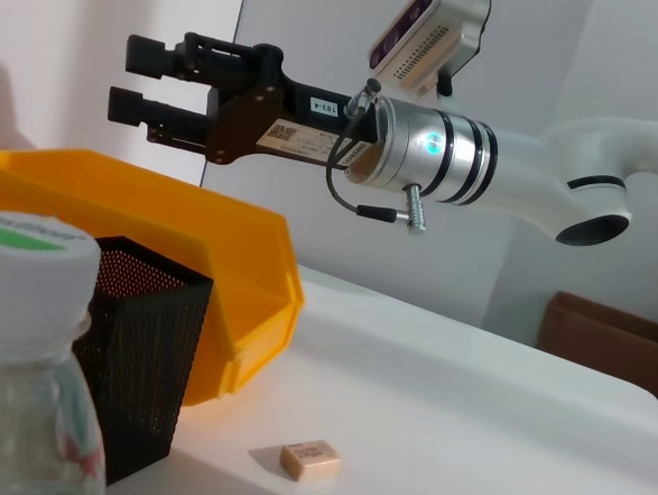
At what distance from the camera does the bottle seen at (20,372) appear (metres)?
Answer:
0.140 metres
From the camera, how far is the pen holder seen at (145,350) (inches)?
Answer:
13.2 inches
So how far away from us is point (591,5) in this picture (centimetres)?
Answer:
77.6 centimetres
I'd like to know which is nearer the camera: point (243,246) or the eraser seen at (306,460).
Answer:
The eraser seen at (306,460)
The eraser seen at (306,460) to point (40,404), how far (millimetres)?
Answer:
278 millimetres
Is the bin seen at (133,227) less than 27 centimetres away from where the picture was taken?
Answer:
No
